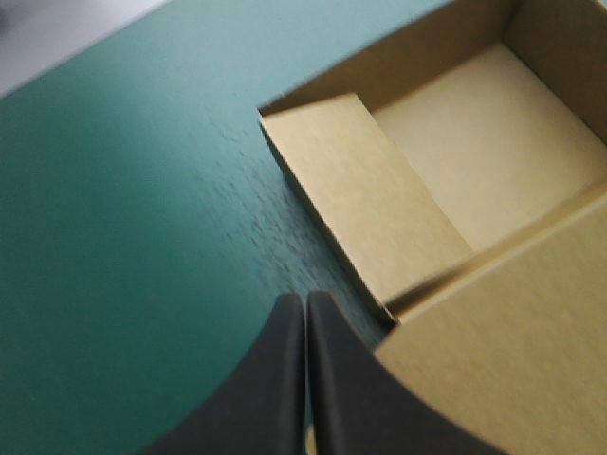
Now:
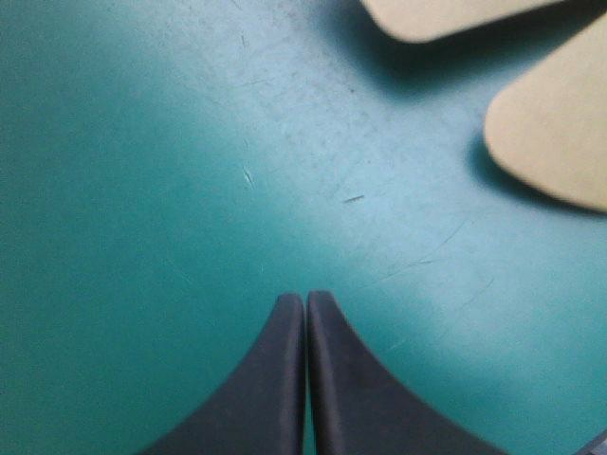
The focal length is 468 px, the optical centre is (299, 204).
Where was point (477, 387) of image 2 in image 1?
out of view
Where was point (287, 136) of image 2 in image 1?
out of view
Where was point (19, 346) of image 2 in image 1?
out of view
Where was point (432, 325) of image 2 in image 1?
out of view
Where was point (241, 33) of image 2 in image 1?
hidden
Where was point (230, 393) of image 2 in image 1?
on the gripper
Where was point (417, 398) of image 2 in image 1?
on the gripper
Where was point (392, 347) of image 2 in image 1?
out of view
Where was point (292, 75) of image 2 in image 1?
out of view
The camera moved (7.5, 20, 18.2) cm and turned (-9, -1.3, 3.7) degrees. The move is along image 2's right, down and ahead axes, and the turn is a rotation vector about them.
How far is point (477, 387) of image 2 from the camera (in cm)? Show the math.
Same point in image 1: out of view, so can't triangulate
Depth ≈ 18.2 cm
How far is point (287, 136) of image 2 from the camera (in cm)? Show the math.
Same point in image 1: out of view, so can't triangulate
Depth ≈ 21.4 cm
